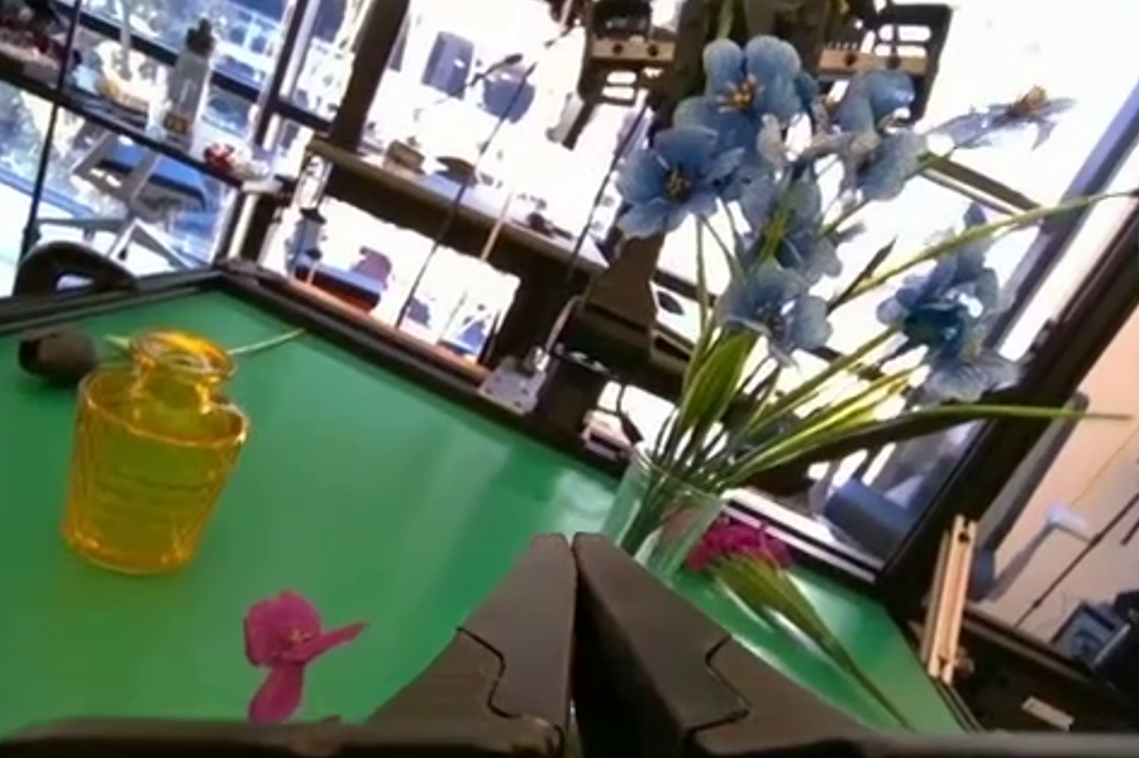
To grasp the yellow vase at (160, 422), what opening width is needed? -> Approximately 6.7cm.
Is the yellow vase at (160, 422) nearer to the camera than the dark tulip bud at (56, 352), or the other way round? -> The yellow vase is nearer the lens.
Along its longest axis, how long is the yellow vase at (160, 422)? -> Roughly 11.1cm at its longest.
Length of the straight line joining the yellow vase at (160, 422) and the dark tulip bud at (56, 352)? -> Best guess: 18.2cm.
